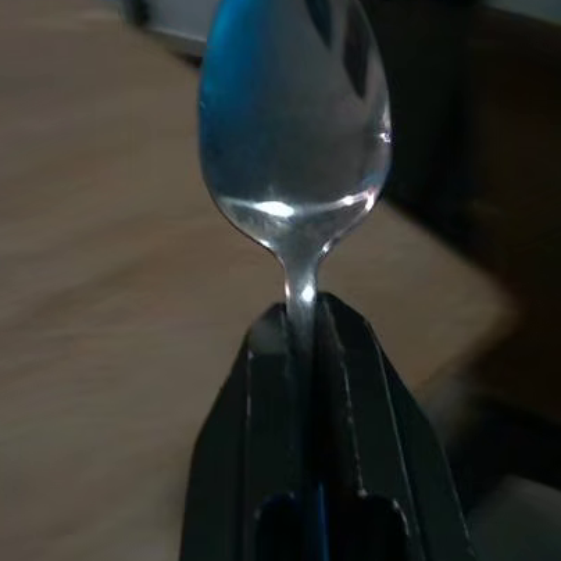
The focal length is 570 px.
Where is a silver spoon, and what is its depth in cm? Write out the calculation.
Position in the image: (293, 93)
Opposite edges: (200, 147), (389, 147)
Size in the image = 389 - 200 = 189 px
Actual size ≈ 4.0 cm
Depth = focal length × actual size / size in the image = 570 × 4.0 / 189 = 12.1 cm
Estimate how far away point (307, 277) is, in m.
0.113
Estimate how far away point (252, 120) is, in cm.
11.9
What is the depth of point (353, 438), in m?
0.069
